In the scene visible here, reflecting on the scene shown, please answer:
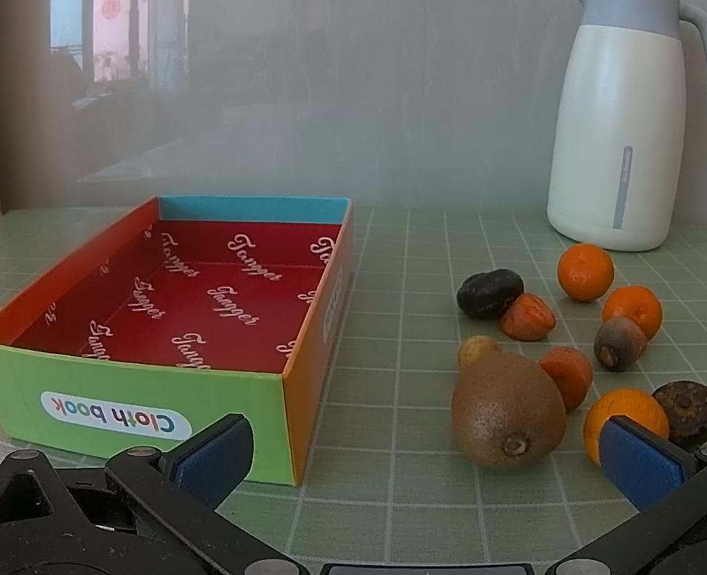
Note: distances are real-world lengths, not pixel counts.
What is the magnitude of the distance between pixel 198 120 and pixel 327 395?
44.4 cm

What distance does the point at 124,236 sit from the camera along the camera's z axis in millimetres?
372

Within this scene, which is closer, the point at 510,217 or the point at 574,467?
the point at 574,467

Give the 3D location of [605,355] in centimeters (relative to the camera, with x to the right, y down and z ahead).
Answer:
(14.6, 4.0, 28.4)

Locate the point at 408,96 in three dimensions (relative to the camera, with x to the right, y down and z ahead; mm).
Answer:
(56, -211, 558)

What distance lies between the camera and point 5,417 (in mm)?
224

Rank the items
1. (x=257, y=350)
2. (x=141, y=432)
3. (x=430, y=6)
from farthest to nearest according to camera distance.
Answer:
(x=430, y=6), (x=257, y=350), (x=141, y=432)

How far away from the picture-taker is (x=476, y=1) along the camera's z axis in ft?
1.66

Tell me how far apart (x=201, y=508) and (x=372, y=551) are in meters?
0.13

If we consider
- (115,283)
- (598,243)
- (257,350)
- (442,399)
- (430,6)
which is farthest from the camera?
(430,6)

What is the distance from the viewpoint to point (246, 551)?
0.223ft

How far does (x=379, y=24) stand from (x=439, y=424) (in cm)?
44.9

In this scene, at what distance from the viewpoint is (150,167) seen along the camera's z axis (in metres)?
0.63

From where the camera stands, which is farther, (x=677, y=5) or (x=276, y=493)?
(x=677, y=5)

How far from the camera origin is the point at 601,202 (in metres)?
0.45

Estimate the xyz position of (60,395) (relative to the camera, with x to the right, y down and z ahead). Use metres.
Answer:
(-0.132, 0.047, 0.208)

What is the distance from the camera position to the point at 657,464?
3.75 inches

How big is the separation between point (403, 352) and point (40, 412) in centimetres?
20.9

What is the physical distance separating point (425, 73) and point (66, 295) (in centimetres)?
42.8

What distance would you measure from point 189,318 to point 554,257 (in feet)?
1.02

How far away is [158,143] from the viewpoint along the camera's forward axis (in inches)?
24.19

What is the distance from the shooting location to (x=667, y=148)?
420 millimetres

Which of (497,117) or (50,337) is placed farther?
(497,117)
